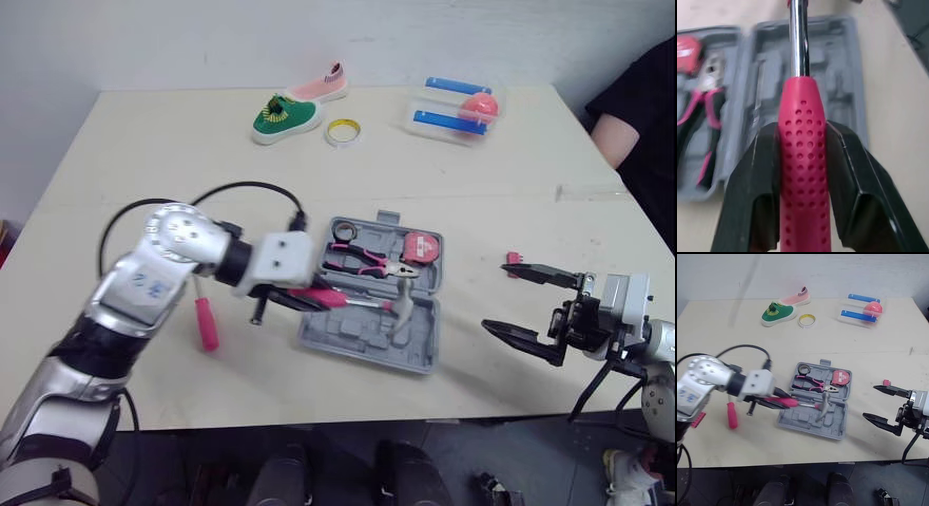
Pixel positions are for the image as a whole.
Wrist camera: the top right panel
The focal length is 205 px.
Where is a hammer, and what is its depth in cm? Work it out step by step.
Location: (801, 173)
Opposite edges: (778, 127), (825, 125)
Span in pixels = sqrt((825 - 778)**2 + (127 - 125)**2) = 47 px
True span ~ 2.0 cm
Depth = focal length * true span / span in pixels = 205 * 2.0 / 47 = 8.7 cm
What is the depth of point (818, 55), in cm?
21.6
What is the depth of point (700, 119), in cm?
21.9
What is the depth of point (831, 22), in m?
0.23
